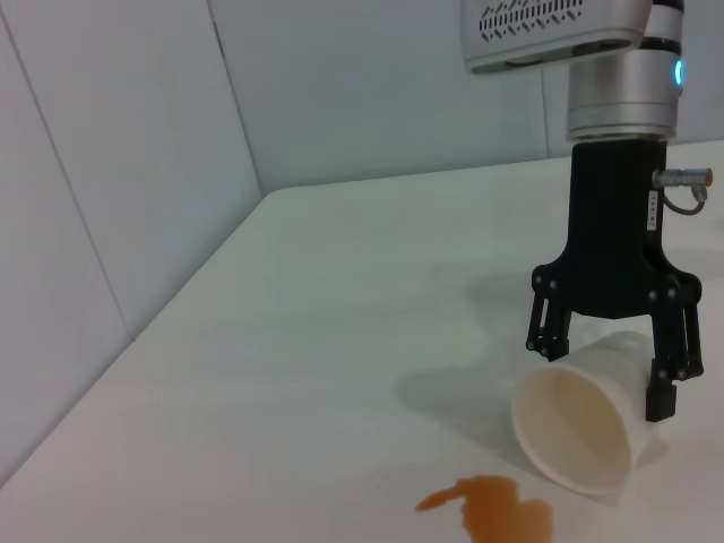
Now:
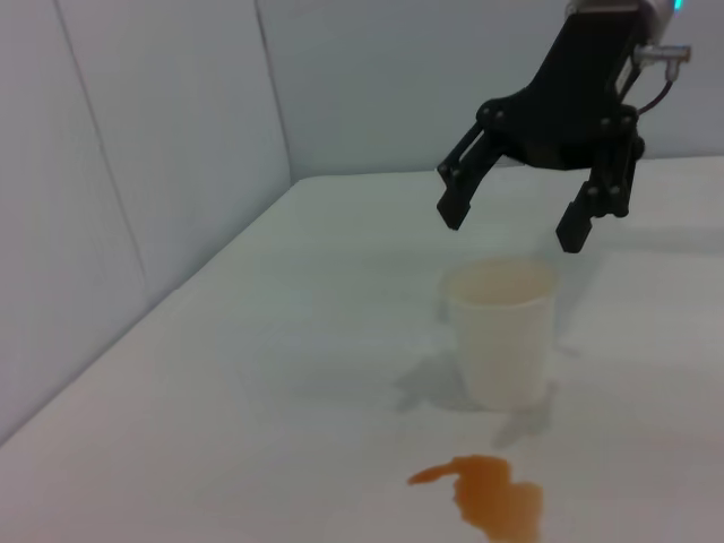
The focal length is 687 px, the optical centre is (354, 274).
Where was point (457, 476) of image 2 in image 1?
[463, 500]
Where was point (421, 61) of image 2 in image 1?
[385, 64]
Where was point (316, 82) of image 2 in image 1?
[279, 90]
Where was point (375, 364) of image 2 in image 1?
[366, 384]
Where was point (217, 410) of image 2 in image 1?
[209, 445]
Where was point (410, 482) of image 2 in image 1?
[415, 509]
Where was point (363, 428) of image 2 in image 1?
[362, 454]
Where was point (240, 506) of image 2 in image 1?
out of view
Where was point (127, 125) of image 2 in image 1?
[90, 151]
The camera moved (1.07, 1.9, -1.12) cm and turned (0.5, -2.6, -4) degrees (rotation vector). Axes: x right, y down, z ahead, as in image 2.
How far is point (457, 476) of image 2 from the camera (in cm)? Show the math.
In image 1: (463, 500)
Lens distortion: small
Without the rotation = (463, 500) rotated by (-0.5, 2.6, 4) degrees = (479, 517)
Parallax in y = 517 - 476 = 41 px
Pixels from centre = 517 - 274 = 243 px
Depth = (focal length * move down - pixels from centre * move ahead) / parallax = (687 * 1.9 - 243 * (-1.12)) / 41 = (1305.3 - (-272.16)) / 41 = 1577.46 / 41 = 38.5 cm
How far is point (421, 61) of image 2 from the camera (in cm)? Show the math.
In image 1: (385, 64)
Lens distortion: small
Without the rotation = (385, 64) rotated by (-0.5, 2.6, 4) degrees = (431, 74)
Parallax in y = 74 - 61 = 13 px
Pixels from centre = 74 - 274 = -200 px
Depth = (focal length * move down - pixels from centre * move ahead) / parallax = (687 * 1.9 - (-200) * (-1.12)) / 13 = (1305.3 - 224) / 13 = 1081.3 / 13 = 83.2 cm
